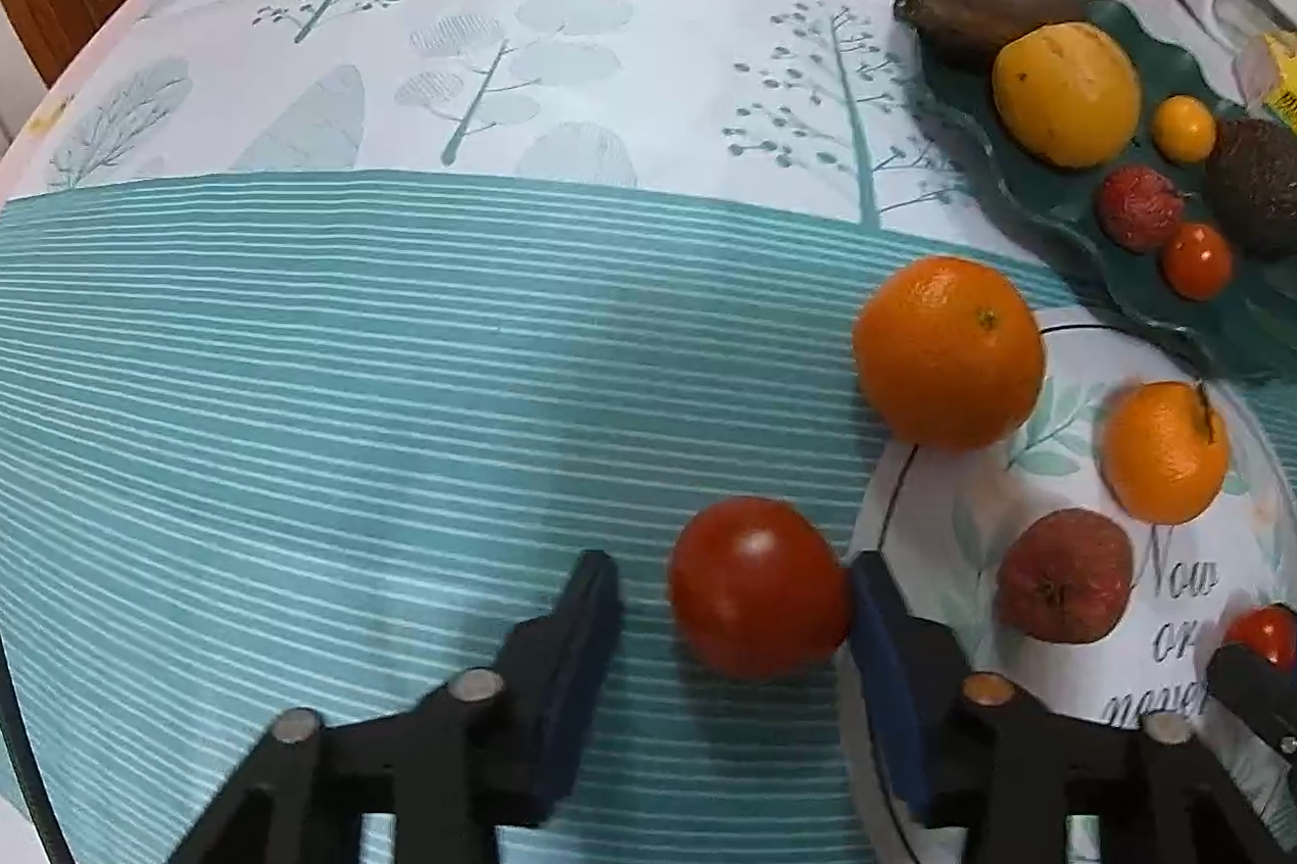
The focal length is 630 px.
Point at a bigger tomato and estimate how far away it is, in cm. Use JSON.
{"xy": [756, 587], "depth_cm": 10.3}
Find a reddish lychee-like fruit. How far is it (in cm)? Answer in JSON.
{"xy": [1065, 576], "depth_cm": 11.5}
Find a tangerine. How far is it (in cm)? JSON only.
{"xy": [1165, 463], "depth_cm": 12.8}
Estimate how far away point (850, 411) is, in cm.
14.9
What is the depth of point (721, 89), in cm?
18.7
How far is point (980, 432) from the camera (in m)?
0.13
